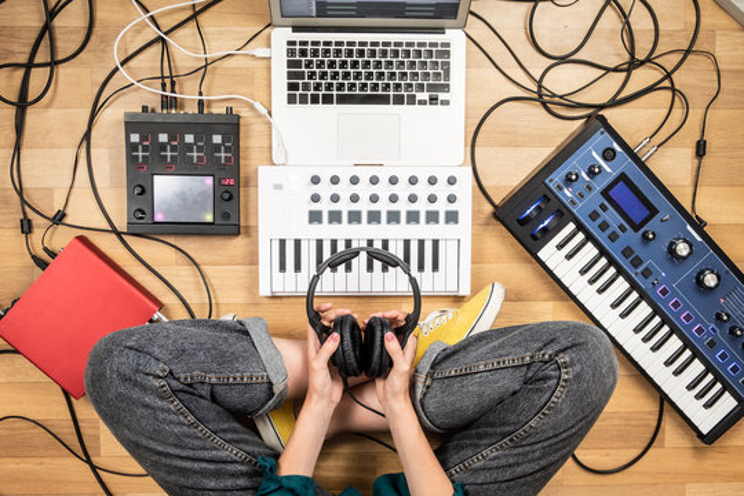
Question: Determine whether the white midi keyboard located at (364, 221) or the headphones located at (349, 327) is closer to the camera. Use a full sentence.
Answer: Between the white midi keyboard located at (364, 221) and the headphones located at (349, 327), the one more in the foreground is the headphones.

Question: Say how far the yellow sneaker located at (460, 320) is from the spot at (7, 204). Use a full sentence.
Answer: From the yellow sneaker located at (460, 320) to the spot at (7, 204) it is 81.4 cm.

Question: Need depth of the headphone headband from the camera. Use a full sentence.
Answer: The camera sees the headphone headband at a depth of 96.8 cm.

